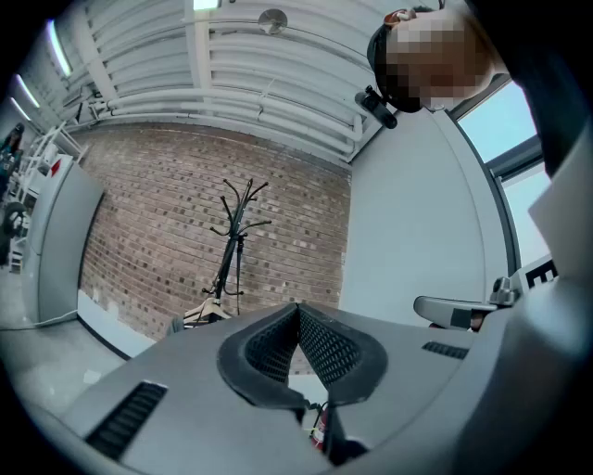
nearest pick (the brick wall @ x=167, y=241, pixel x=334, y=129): The brick wall @ x=167, y=241
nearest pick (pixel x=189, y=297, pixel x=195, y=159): Pixel x=189, y=297
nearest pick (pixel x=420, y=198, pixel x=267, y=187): Pixel x=420, y=198
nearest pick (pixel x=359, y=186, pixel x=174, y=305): Pixel x=174, y=305
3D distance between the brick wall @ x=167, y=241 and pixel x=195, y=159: 81.3 centimetres
